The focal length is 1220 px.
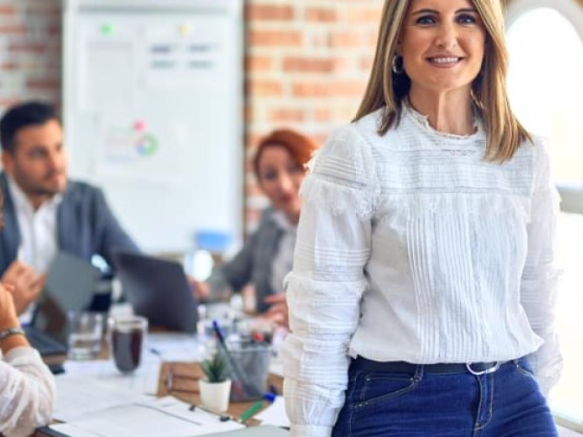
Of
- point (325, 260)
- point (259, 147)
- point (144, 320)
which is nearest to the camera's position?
point (325, 260)

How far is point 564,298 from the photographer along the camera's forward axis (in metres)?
4.90

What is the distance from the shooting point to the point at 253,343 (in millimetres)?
2504

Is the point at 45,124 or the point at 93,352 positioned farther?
the point at 45,124

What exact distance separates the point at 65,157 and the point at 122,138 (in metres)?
0.97

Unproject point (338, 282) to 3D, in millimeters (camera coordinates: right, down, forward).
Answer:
(65, 89, 1691)

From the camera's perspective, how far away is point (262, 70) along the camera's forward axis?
4.61 metres

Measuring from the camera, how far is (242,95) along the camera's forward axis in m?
4.67

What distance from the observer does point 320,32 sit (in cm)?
463

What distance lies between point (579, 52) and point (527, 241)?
2874mm

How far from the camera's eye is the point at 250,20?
4.56 meters

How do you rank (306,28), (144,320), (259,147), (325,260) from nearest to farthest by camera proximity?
(325,260), (144,320), (259,147), (306,28)

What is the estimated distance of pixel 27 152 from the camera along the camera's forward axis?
373cm

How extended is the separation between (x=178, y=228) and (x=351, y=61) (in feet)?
3.14

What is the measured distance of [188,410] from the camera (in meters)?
2.36

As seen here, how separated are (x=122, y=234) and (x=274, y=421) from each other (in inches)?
69.0

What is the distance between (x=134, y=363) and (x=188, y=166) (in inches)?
86.0

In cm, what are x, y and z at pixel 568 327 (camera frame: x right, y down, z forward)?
(110, 43, 488)

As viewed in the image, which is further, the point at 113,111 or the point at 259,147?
the point at 113,111

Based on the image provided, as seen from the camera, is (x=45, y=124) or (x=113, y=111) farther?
(x=113, y=111)

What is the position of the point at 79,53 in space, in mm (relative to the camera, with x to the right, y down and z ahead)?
(-831, -648, 4750)

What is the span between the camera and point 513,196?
1.78 metres

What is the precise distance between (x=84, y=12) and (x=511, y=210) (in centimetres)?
325
